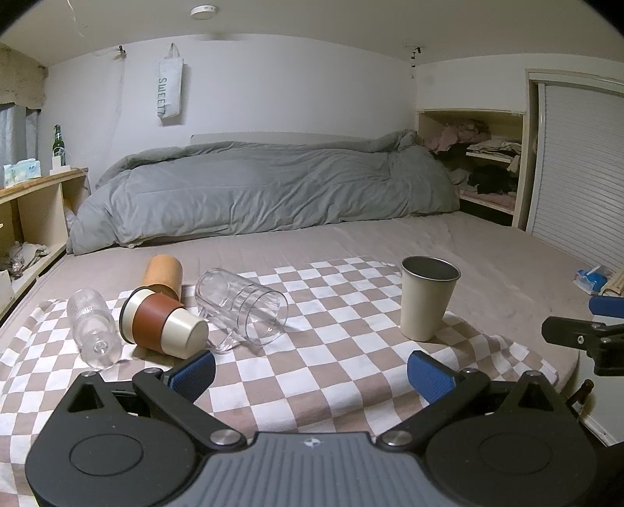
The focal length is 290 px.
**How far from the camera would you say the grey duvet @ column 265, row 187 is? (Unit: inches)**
44 inches

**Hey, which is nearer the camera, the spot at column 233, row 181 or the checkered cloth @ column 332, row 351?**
the checkered cloth @ column 332, row 351

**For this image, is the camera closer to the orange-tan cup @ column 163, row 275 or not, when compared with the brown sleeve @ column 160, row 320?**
no

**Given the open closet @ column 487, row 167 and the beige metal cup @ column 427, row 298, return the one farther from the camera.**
the open closet

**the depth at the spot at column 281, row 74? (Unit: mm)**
1222 millimetres

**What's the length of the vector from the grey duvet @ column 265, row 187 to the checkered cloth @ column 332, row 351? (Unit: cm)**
92 centimetres

